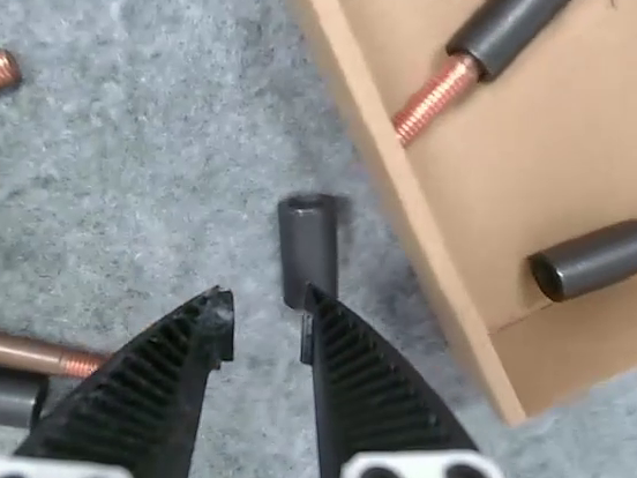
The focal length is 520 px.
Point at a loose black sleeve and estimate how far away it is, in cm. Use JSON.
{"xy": [307, 247], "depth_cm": 16.5}
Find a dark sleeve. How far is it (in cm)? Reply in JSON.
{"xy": [497, 43], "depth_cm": 14.9}
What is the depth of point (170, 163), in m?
0.16
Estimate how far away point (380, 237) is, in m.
0.18
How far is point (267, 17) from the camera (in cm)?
15.3
